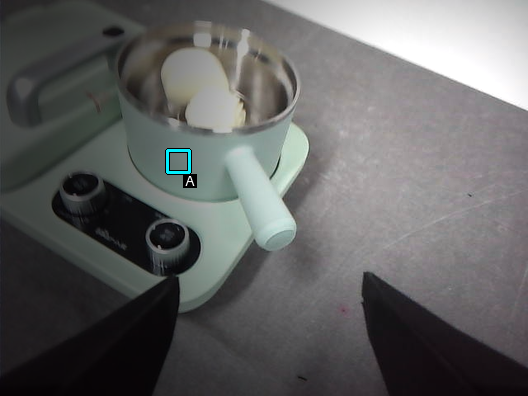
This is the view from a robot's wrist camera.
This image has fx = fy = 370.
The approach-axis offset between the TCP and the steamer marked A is seven inches.
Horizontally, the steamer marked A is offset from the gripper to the left.
